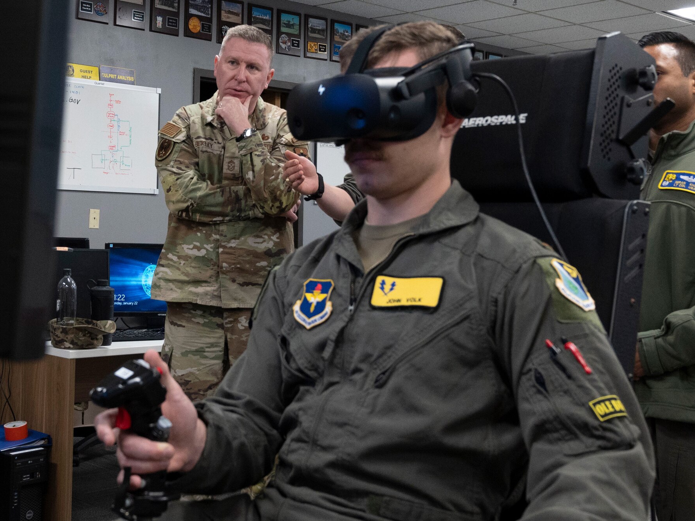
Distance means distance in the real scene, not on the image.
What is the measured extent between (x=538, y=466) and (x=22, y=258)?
2.04ft

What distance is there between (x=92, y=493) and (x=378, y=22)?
4.24 meters

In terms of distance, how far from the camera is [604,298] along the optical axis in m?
1.13

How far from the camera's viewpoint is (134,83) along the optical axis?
4658 mm

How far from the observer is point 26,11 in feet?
1.91

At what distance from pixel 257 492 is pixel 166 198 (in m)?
1.24

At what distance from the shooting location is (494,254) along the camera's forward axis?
1.02m

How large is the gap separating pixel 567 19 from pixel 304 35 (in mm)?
2035

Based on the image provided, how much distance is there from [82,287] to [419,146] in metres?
2.15

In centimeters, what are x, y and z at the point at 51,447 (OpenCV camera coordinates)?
(-102, 65, 257)

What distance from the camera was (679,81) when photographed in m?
1.73

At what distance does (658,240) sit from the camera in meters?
1.66

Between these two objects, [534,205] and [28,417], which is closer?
[534,205]

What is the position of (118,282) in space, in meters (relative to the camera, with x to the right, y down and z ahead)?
(-0.97, 0.09, 3.14)

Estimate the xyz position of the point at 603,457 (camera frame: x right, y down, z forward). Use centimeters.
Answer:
(30, 23, 85)

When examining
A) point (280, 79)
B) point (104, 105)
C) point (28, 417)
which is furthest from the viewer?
point (280, 79)

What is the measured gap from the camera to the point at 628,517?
2.72 ft

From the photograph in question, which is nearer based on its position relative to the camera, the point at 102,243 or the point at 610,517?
the point at 610,517

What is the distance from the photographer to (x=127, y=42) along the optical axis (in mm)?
4627

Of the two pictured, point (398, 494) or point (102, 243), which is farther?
point (102, 243)

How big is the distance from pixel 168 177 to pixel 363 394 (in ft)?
4.61

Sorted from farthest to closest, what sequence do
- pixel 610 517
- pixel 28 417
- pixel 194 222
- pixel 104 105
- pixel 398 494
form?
pixel 104 105 > pixel 28 417 > pixel 194 222 > pixel 398 494 > pixel 610 517

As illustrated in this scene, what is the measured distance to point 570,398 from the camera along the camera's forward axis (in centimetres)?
89
